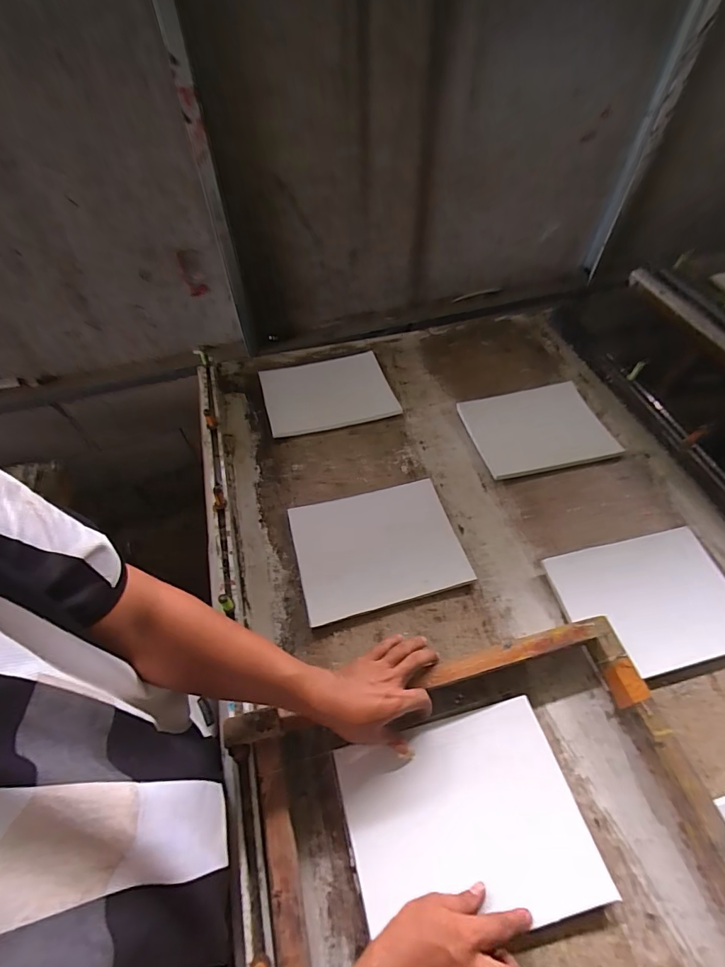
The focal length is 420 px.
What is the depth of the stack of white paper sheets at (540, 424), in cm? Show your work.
Endpoints: (456, 406), (623, 452)
Physical size ≈ 35.5 cm
Size in pixels = sqrt((623 - 456)^2 + (452 - 406)^2) = 173 px
Depth = focal length * physical size / size in pixels = 420 * 35.5 / 173 = 86.2 cm
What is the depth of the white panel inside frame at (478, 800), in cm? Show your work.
Endpoints: (355, 871), (578, 806)
Physical size ≈ 27.5 cm
Size in pixels = sqrt((578 - 355)^2 + (871 - 806)^2) = 232 px
Depth = focal length * physical size / size in pixels = 420 * 27.5 / 232 = 49.8 cm
